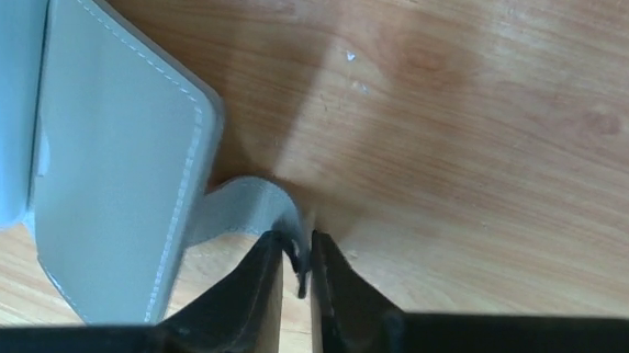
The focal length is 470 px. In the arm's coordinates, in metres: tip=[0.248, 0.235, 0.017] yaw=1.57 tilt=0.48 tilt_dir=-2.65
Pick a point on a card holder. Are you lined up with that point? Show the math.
Card holder: pixel (23, 116)
Where the gripper would land: (280, 236)
Gap right in the picture ≈ -0.070 m
Gap up in the picture ≈ 0.042 m
Picture right, in the arm's axes = (cos(yaw), sin(yaw)) = (cos(1.57), sin(1.57)) = (0.001, 1.000)
Picture up, in the arm's axes = (-sin(yaw), cos(yaw)) = (-1.000, 0.001)
Move = gap right · picture right + gap up · picture up = -0.070 · (0.001, 1.000) + 0.042 · (-1.000, 0.001) = (-0.042, -0.070) m
New position = tip + move = (0.248, 0.235) + (-0.042, -0.070) = (0.206, 0.165) m
Distance to move = √((-0.042)² + (-0.070)²) = 0.082 m
Lined up (within 0.02 m)? 0.082 ≥ 0.02, so no
